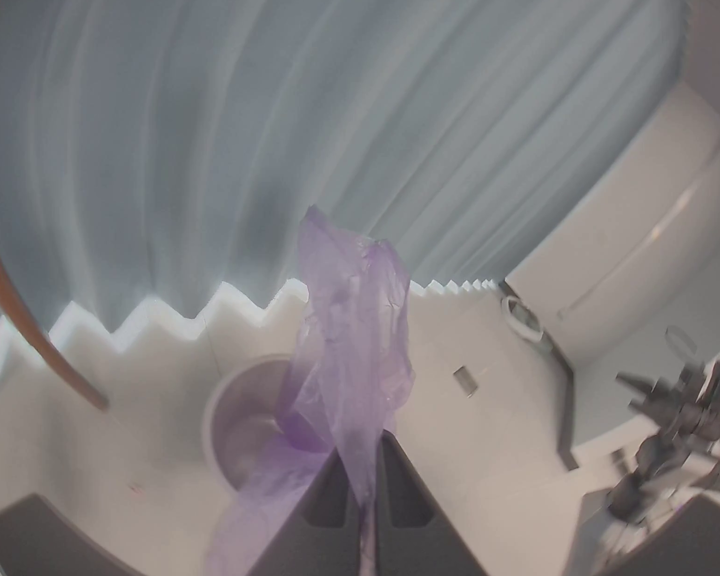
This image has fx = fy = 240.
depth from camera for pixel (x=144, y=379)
39cm.

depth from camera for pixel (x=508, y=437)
78cm.

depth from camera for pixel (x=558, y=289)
169cm.

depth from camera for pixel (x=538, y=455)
77cm.

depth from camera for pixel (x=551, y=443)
88cm.

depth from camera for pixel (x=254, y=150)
40cm.

